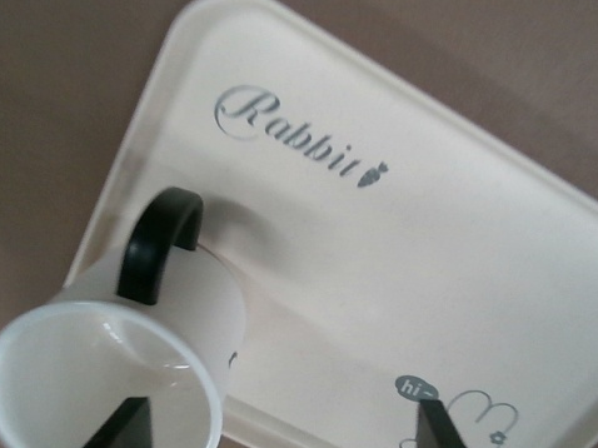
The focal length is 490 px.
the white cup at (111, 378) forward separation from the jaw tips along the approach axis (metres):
0.092
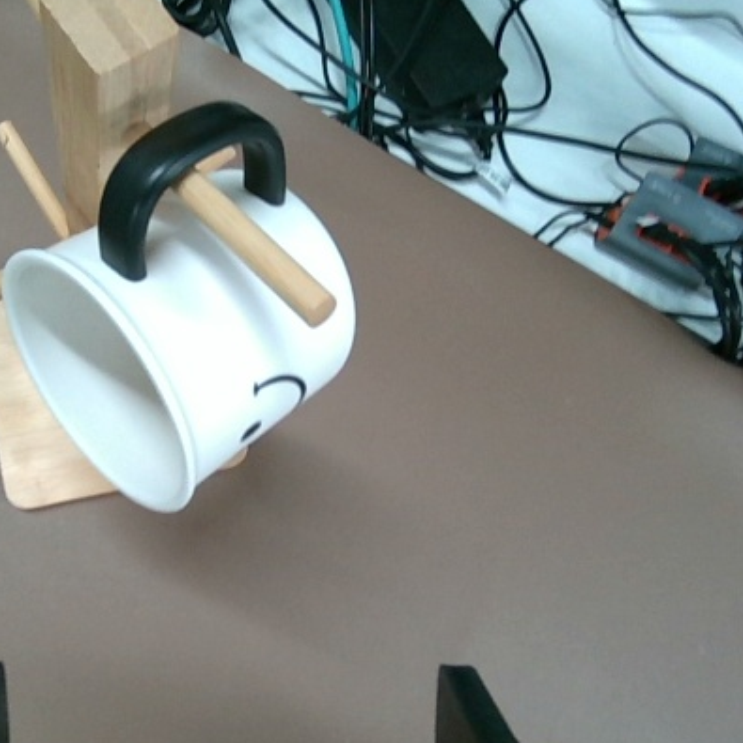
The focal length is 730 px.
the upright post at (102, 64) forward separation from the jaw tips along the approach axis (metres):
0.019
